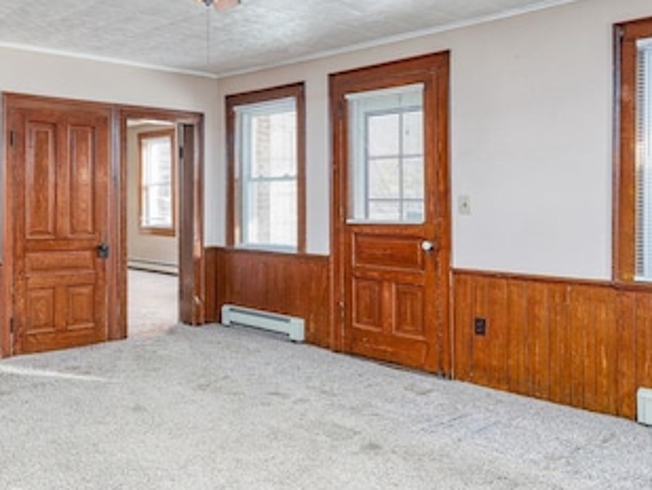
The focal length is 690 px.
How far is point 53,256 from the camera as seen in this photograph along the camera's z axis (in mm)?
5693

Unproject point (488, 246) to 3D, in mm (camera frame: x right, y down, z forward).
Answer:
(1110, -7, 5092)

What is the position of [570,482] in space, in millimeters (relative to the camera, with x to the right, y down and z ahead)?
(1099, 1084, 3480)

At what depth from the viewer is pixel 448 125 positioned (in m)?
5.23

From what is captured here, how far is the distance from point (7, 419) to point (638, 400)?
3711 mm

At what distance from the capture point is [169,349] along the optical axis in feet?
19.3

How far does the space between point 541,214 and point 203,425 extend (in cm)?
259

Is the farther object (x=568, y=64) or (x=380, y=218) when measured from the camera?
(x=380, y=218)

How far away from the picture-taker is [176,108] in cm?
654

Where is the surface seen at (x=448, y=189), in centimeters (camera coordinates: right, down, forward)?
(87, -43, 527)

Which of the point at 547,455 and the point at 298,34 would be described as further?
the point at 298,34

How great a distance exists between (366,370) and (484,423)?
1.31 meters

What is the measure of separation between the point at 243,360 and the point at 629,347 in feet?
8.99

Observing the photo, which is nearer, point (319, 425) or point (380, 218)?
point (319, 425)

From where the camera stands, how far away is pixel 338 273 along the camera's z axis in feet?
19.8

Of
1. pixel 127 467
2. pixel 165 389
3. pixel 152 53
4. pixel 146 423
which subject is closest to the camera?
pixel 127 467

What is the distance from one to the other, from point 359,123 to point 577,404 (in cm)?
267

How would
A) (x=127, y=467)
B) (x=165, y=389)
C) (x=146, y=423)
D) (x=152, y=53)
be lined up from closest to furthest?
(x=127, y=467) → (x=146, y=423) → (x=165, y=389) → (x=152, y=53)

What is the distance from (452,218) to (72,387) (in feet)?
9.78

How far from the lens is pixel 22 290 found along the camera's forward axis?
549cm

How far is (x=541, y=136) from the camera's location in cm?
478

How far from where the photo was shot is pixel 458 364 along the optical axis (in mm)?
5283

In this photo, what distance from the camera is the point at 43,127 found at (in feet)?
18.1
